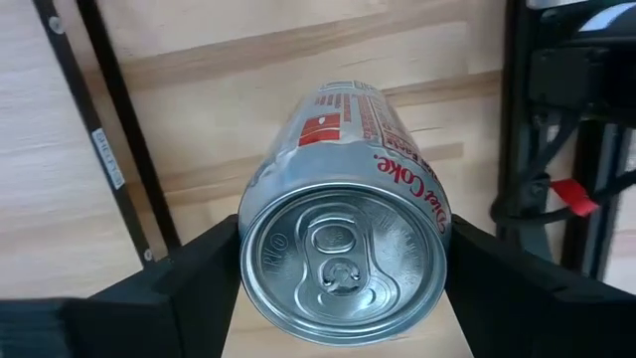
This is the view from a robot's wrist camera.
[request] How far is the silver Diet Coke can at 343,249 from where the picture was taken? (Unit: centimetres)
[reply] 8.9cm
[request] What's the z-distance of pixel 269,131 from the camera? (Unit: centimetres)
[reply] 21.7cm
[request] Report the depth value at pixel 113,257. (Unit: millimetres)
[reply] 232mm
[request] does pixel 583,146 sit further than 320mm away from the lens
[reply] no
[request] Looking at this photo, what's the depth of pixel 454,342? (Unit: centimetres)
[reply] 29.6cm
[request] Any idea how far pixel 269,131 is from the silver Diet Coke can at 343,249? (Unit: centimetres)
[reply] 14.3cm
